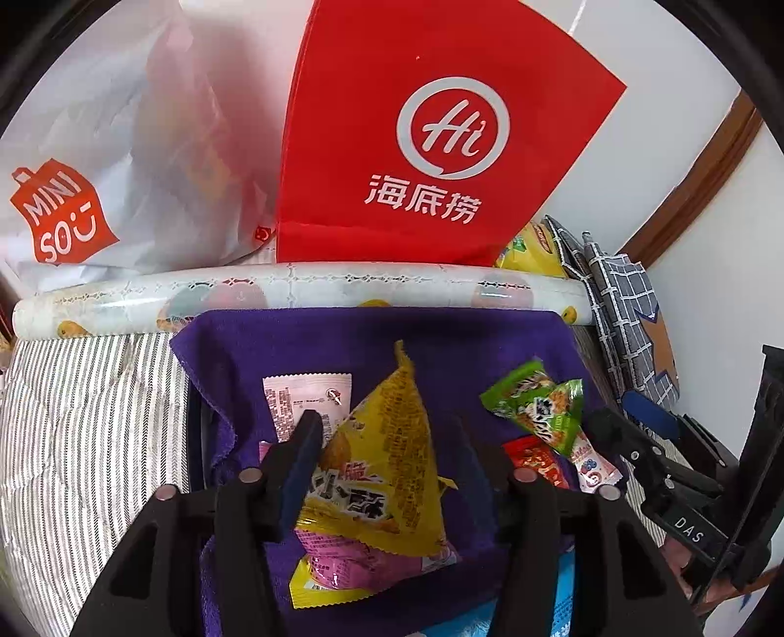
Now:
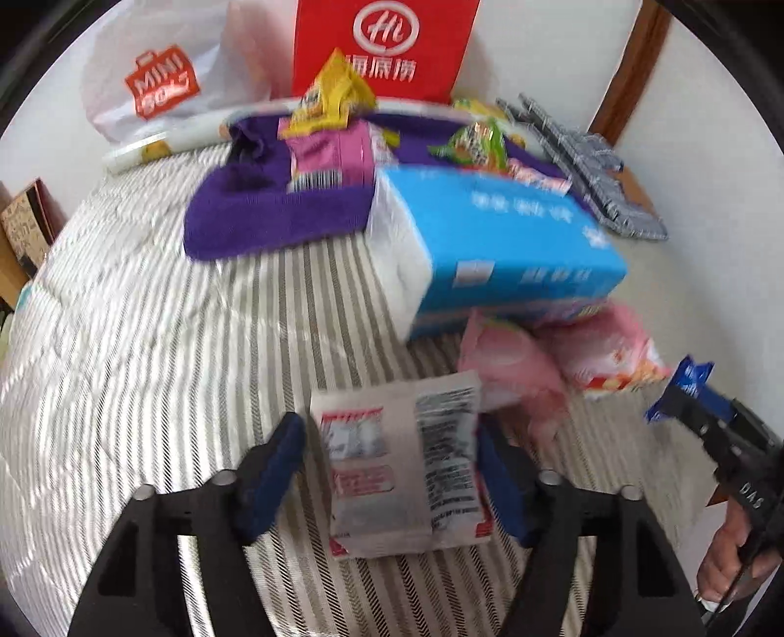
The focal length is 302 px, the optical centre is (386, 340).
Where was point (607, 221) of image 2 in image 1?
hidden
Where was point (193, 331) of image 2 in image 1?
out of view
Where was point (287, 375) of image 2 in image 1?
out of view
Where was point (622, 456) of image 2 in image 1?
out of view
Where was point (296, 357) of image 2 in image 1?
out of view
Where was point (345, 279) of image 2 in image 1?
out of view
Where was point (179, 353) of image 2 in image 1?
out of view
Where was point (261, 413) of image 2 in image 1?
out of view
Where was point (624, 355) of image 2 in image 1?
out of view
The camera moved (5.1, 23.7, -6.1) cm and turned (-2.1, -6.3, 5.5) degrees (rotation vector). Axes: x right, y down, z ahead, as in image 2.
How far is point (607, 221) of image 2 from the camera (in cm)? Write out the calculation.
In image 1: hidden, so can't triangulate
Depth ≈ 30.1 cm
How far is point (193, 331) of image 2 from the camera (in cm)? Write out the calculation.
In image 1: out of view, so can't triangulate
Depth ≈ 14.0 cm
